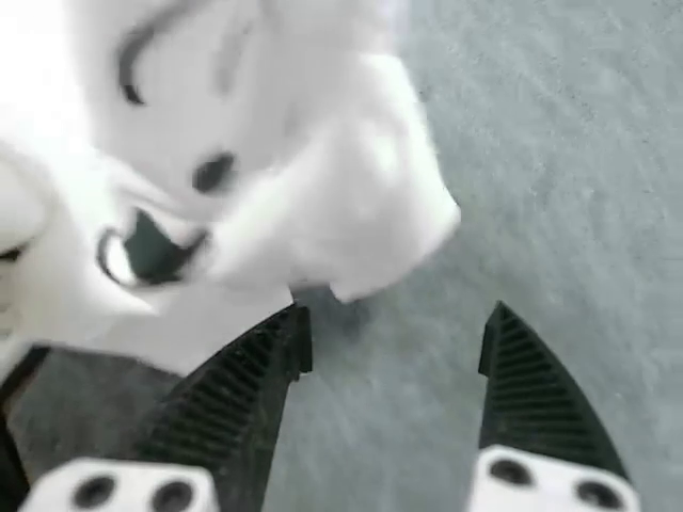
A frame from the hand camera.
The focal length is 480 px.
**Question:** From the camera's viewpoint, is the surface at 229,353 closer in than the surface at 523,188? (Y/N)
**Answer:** Y.

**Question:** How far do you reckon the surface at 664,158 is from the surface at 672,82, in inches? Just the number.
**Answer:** 1.5

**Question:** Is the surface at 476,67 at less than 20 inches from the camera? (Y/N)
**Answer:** Y.

